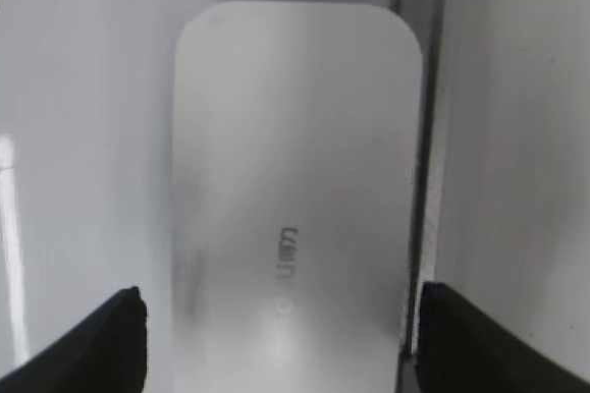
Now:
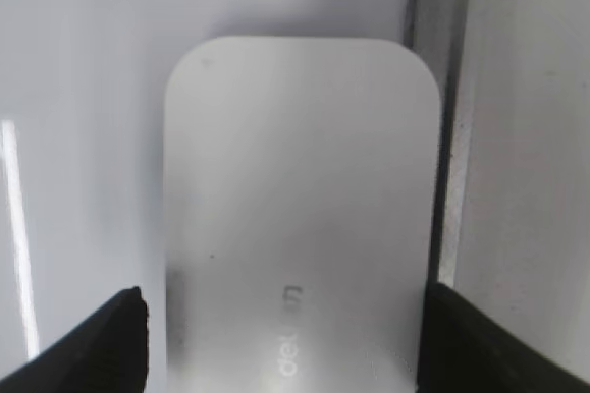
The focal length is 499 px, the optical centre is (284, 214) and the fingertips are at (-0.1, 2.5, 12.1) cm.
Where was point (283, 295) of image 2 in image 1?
[280, 236]
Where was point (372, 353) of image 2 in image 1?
[360, 304]
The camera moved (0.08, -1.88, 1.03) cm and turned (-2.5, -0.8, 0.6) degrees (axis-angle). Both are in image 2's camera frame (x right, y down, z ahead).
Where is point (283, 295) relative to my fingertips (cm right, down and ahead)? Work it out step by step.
Same point in image 1: (280, 236)
Lens distortion: small
Without the rotation = (280, 236) rotated by (2.5, 0.8, -0.6) degrees = (287, 214)
Parallax in y = 214 − 295 = -81 px
Pixels from centre = 214 − 214 = 0 px
Depth = (focal length × move down − pixels from centre × move ahead) ÷ parallax = (499 × (-1.88) − 0 × 1.03) ÷ (-81) = (-938.12 − 0) ÷ (-81) = -938.12 ÷ (-81) = 11.6 cm
Right of the camera = (x − centre x) × depth ÷ focal length = (283 − 284) × 11.6 ÷ 499 = 0.0 cm
Down from the camera = (y − centre y) × depth ÷ focal length = (295 − 214) × 11.6 ÷ 499 = 1.9 cm
From the fingertips = (right, down, depth) − fingertips = (0.0, 1.9, 11.6) − (-0.1, 2.5, 12.1) = (0.1, -0.6, -0.5) cm
If I closed now, would that point be between the fingertips? yes
